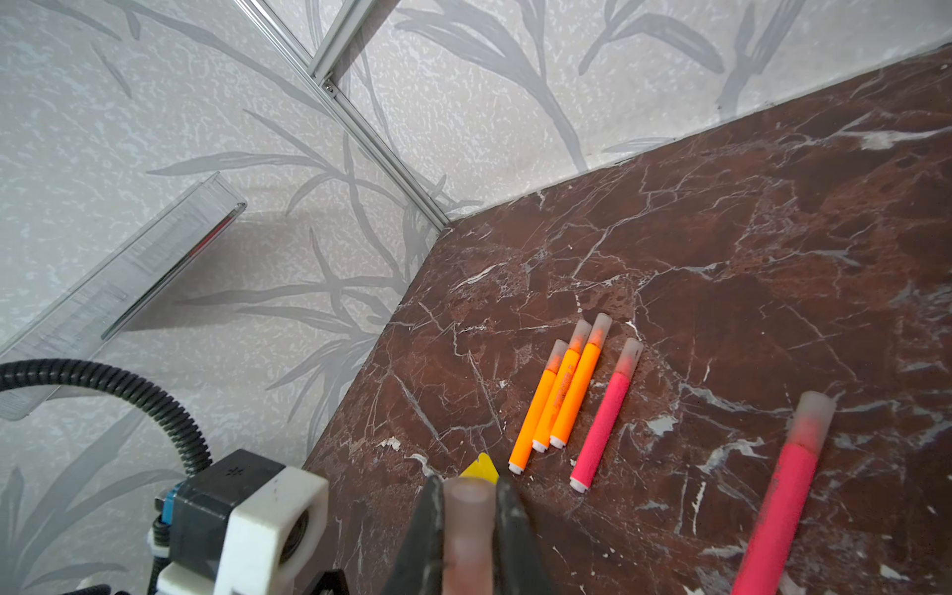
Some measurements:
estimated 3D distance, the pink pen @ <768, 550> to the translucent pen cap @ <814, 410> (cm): 8.3
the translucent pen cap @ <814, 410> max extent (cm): 3.3
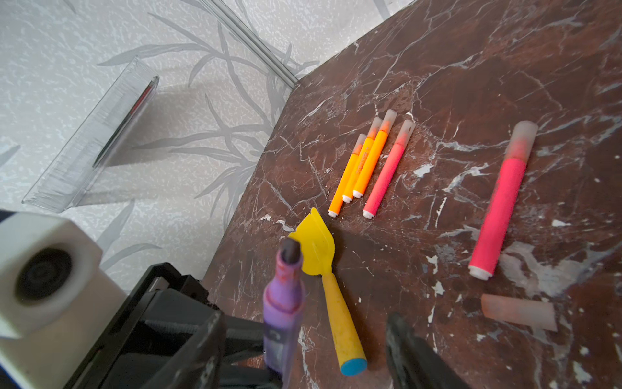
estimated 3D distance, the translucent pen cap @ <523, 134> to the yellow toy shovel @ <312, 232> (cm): 25.2
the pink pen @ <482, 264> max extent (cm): 13.4
